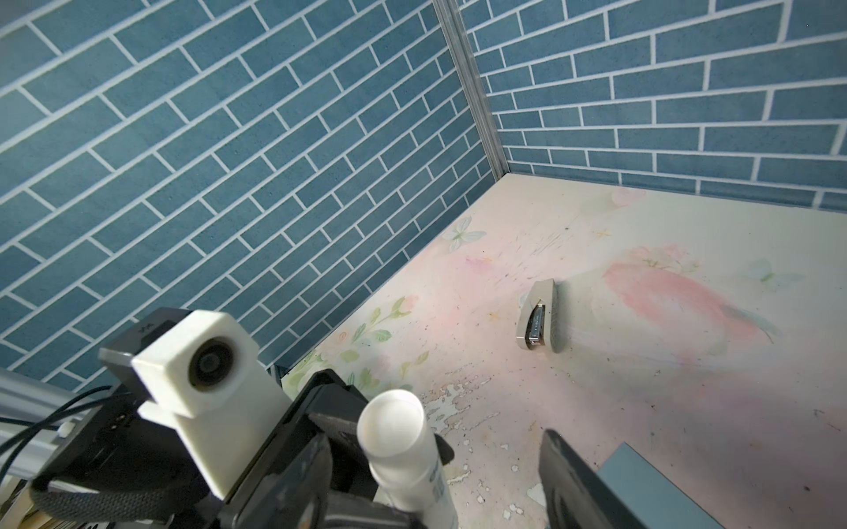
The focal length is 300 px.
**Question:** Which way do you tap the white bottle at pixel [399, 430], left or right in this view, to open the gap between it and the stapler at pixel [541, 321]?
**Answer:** Left

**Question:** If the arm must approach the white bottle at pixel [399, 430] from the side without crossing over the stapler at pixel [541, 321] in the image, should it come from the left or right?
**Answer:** Left

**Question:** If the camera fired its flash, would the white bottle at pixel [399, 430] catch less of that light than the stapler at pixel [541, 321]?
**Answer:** No

